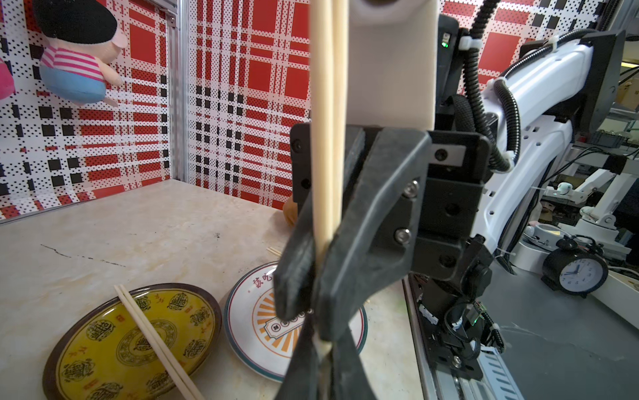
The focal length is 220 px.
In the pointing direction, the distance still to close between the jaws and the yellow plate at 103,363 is 7.2 centimeters.
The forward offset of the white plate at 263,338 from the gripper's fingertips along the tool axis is 11.8 centimeters.
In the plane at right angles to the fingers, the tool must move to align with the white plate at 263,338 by 7.6 centimeters to the left and 19.0 centimeters down.
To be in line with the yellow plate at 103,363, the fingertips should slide 22.6 centimeters to the left.
